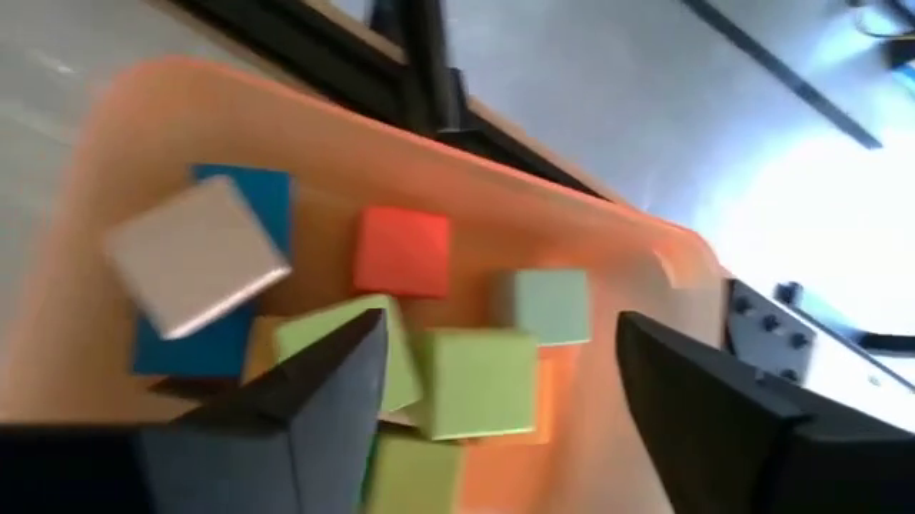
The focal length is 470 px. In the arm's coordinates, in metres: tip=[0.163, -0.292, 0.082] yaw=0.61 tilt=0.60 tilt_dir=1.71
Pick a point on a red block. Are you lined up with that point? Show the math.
Red block: pixel (405, 236)
Where the gripper would land if lowered straight down: (456, 333)
Error right in the image ≈ -0.013 m
Error up in the image ≈ 0.034 m
Image right, in the arm's axes = (cos(yaw), sin(yaw)) = (cos(0.61), sin(0.61)) = (0.820, 0.573)
Image up, in the arm's axes = (-sin(yaw), cos(yaw)) = (-0.573, 0.820)
Move = error right × image right + error up × image up = -0.013 × (0.820, 0.573) + 0.034 × (-0.573, 0.820) = (-0.030, 0.020) m
Goal = tip + move = (0.163, -0.292) + (-0.030, 0.020) = (0.133, -0.272) m
Length of the move = √((-0.030)² + 0.020²) = 0.036 m
Lined up (within 0.02 m)? 0.036 ≥ 0.02, so no
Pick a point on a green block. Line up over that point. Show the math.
Green block: pixel (478, 363)
Where the gripper would land if lowered straight down: (456, 333)
Error right in the image ≈ 0.007 m
Error up in the image ≈ -0.010 m
Image right, in the arm's axes = (cos(yaw), sin(yaw)) = (cos(0.61), sin(0.61)) = (0.820, 0.573)
Image up, in the arm's axes = (-sin(yaw), cos(yaw)) = (-0.573, 0.820)
Move = error right × image right + error up × image up = 0.007 × (0.820, 0.573) + (-0.010) × (-0.573, 0.820) = (0.011, -0.004) m
Goal = tip + move = (0.163, -0.292) + (0.011, -0.004) = (0.174, -0.296) m
Length of the move = √(0.011² + (-0.004)²) = 0.012 m
Lined up before the move (within 0.02 m)? 0.012 < 0.02, so yes
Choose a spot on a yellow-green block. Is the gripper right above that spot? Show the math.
Yellow-green block: pixel (415, 487)
Where the gripper would land if lowered straight down: (456, 333)
Error right in the image ≈ -0.011 m
Error up in the image ≈ -0.046 m
Image right, in the arm's axes = (cos(yaw), sin(yaw)) = (cos(0.61), sin(0.61)) = (0.820, 0.573)
Image up, in the arm's axes = (-sin(yaw), cos(yaw)) = (-0.573, 0.820)
Move = error right × image right + error up × image up = -0.011 × (0.820, 0.573) + (-0.046) × (-0.573, 0.820) = (0.017, -0.044) m
Goal = tip + move = (0.163, -0.292) + (0.017, -0.044) = (0.180, -0.336) m
Length of the move = √(0.017² + (-0.044)²) = 0.047 m
Lined up (within 0.02 m)? 0.047 ≥ 0.02, so no
